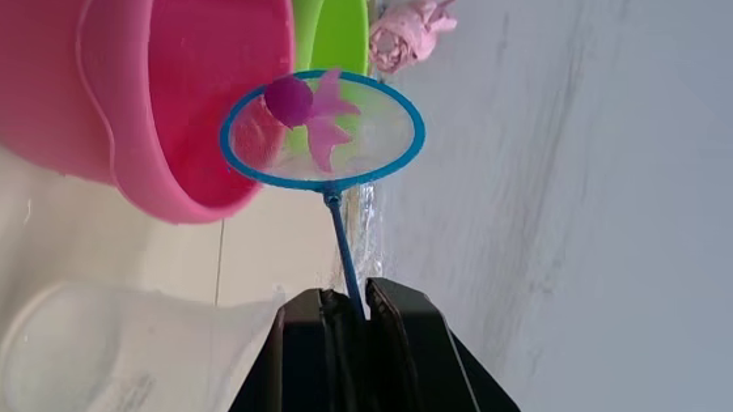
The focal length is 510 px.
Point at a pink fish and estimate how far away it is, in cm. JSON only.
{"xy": [292, 102], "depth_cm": 18.1}
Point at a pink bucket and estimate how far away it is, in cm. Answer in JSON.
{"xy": [106, 68], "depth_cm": 14.0}
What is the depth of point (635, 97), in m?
0.600
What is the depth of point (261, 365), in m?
0.069
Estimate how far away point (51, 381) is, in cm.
21.6
